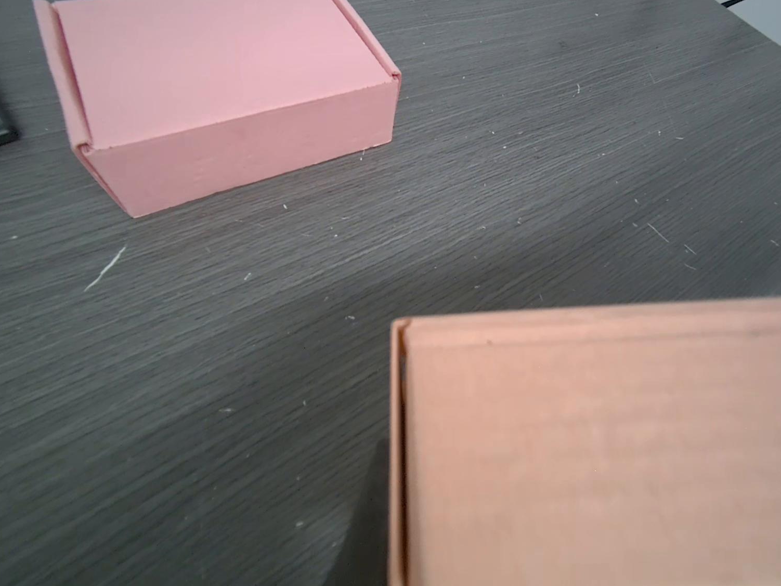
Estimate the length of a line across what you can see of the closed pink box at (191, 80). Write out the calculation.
True size ≈ 15.4 cm
Endpoints: (65, 115), (369, 31)
Size in the image = √((369 − 65)² + (115 − 31)²) = 315 px
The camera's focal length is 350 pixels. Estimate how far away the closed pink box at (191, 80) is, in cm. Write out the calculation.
Distance = focal length × true size / size in the image = 350 × 15.4 / 315 = 17.1 cm
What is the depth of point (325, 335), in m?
0.162
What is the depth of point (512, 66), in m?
0.293
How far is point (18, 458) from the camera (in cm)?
12.4
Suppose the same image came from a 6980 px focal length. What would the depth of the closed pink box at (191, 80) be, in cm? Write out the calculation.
Distance = focal length × true size / size in the image = 6980 × 15.4 / 315 = 341.2 cm
